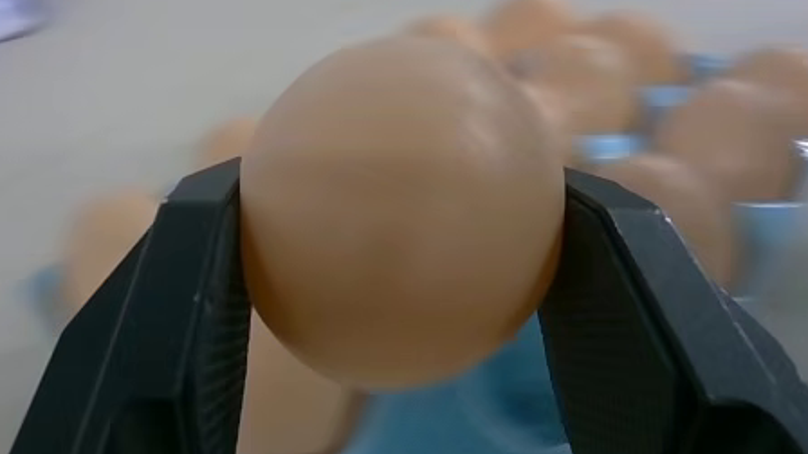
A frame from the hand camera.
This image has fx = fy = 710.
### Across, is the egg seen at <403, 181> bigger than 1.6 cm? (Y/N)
Y

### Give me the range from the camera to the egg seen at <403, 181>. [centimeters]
8 cm

